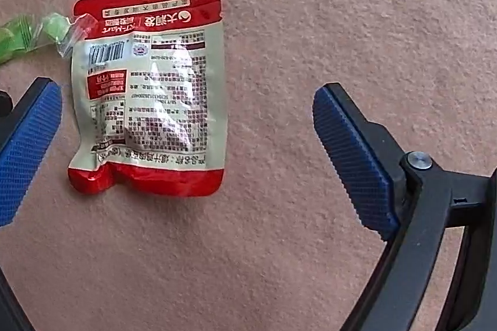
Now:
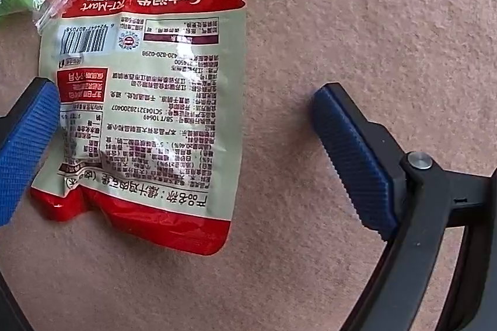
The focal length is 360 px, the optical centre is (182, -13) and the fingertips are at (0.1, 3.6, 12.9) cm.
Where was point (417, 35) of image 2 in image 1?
[364, 24]
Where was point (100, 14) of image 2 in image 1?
[117, 34]
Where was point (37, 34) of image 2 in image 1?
[64, 56]
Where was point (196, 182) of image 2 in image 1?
[197, 147]
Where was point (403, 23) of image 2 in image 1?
[351, 17]
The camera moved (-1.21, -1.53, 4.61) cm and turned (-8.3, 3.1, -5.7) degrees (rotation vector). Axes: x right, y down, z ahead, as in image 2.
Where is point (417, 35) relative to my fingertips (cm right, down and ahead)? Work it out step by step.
Match in image 1: (364, 24)
Lens distortion: too large to triangulate
Depth by eye ≈ 11.5 cm
Right of the camera ≈ 8.9 cm
Down from the camera ≈ 1.8 cm
From the fingertips = (right, down, depth) - fingertips = (8.9, 1.8, 11.5) - (0.1, 3.6, 12.9) = (8.8, -1.8, -1.4) cm
Would the fingertips close on that exact spot? no
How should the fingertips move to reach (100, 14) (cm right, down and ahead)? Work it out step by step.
Match in image 1: (117, 34)
Lens distortion: small
With the camera's turn undone = (117, 34) rotated by (8.3, -3.1, 5.7) degrees = (95, -26)
Shift in y = -26 - 14 = -40 px
Pixels from centre = -26 - (-13) = -13 px
Depth = (focal length × move down - pixels from centre × move ahead) / shift = (360 × (-1.53) - (-13) × 4.61) / (-40) = (-550.8 - (-59.93)) / (-40) = -490.87 / (-40) = 12.3 cm
Right of the camera = (x - centre x) × depth / focal length = (100 - 182) × 12.3 / 360 = -2.8 cm
Down from the camera = (y - centre y) × depth / focal length = (14 - (-13)) × 12.3 / 360 = 0.9 cm
From the fingertips = (right, down, depth) - fingertips = (-2.8, 0.9, 12.3) - (0.1, 3.6, 12.9) = (-2.9, -2.7, -0.6) cm
Would the fingertips close on that exact spot? no
